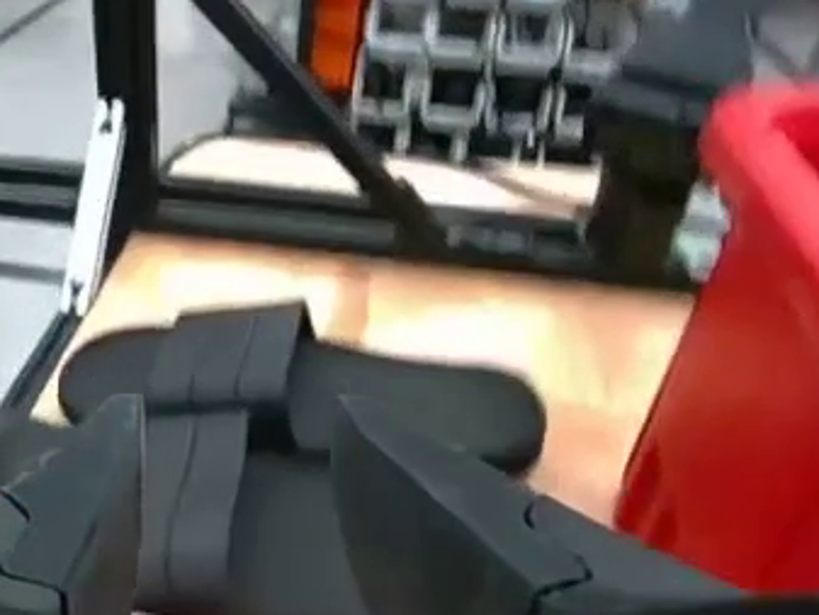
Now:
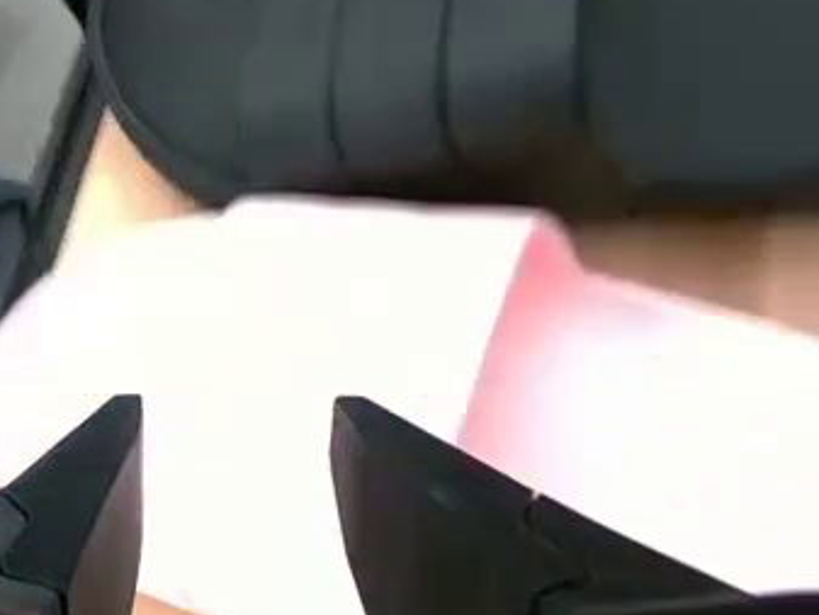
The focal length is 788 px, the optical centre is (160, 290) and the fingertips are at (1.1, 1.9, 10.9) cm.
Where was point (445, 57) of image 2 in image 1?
[172, 537]
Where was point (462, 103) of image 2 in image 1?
[178, 563]
